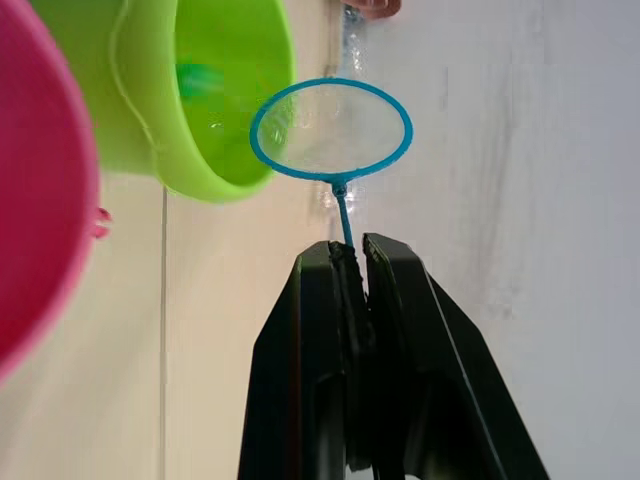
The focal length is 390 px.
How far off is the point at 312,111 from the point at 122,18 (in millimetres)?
88

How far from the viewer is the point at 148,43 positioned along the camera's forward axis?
137 mm

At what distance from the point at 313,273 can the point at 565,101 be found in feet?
2.09

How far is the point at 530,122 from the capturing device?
57.2 centimetres

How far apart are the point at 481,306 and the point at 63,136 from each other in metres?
0.60

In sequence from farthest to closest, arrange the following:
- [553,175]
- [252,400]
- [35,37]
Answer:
[553,175]
[35,37]
[252,400]

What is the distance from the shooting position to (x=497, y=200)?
1.928 feet

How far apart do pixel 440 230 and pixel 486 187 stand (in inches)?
3.68

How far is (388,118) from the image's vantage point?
0.19m

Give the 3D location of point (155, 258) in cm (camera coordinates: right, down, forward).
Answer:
(-10.6, 1.4, 25.0)

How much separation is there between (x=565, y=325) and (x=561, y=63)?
0.38 meters

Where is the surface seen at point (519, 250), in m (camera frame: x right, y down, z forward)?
(0.298, 0.020, 0.582)

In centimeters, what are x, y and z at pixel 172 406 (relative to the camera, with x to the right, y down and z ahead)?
(-10.8, 12.4, 28.5)

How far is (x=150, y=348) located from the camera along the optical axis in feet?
0.84

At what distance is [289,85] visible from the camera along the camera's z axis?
217mm

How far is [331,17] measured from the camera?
1.754ft

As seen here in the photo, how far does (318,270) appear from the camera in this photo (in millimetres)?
74

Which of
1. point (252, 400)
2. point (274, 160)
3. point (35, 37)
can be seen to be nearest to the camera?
point (252, 400)

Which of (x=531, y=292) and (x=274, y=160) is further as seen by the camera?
(x=531, y=292)

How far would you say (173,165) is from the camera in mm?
165

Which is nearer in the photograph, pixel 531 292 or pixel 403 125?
pixel 403 125

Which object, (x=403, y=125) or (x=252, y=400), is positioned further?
(x=403, y=125)

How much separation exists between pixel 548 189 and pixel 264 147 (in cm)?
53.5
